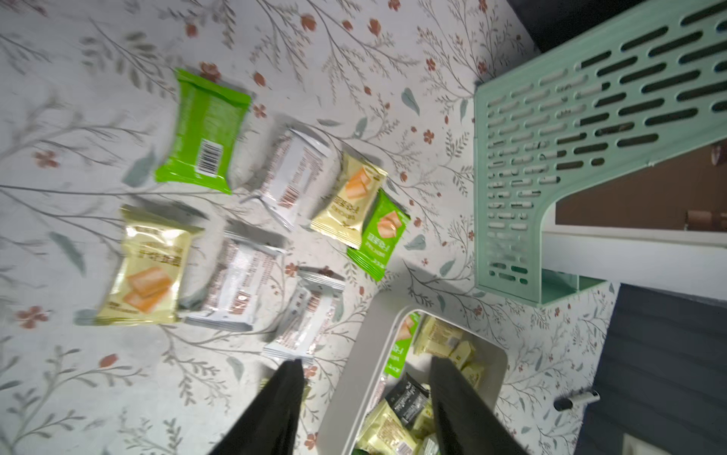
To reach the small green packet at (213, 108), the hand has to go left.
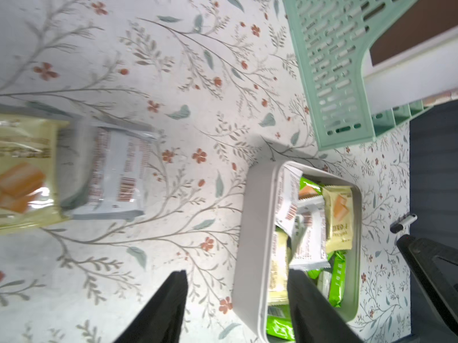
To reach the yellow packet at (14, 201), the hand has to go left.
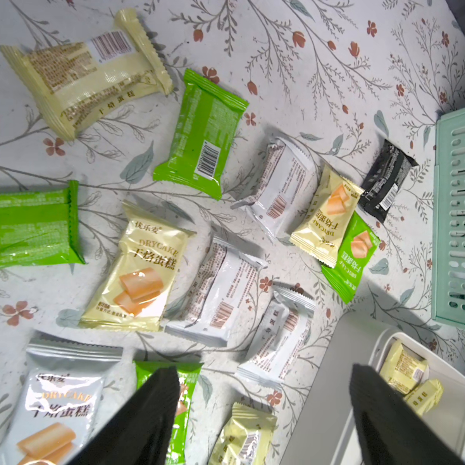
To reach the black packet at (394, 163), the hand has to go right.
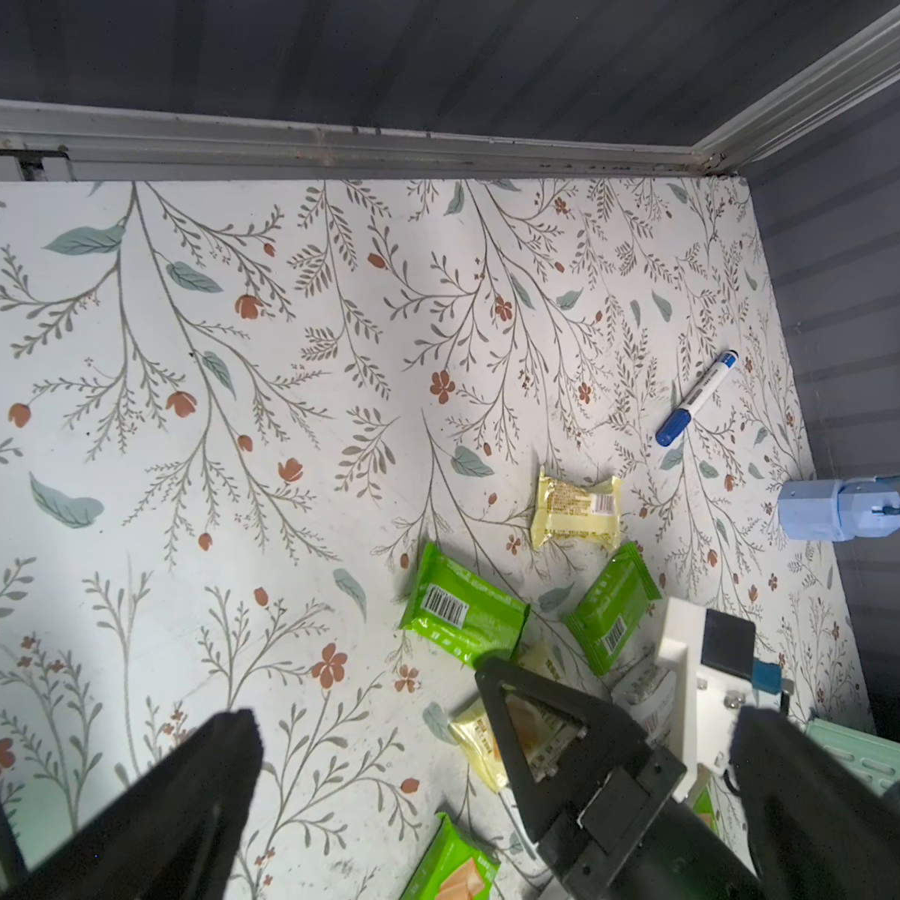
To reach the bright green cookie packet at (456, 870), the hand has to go left.
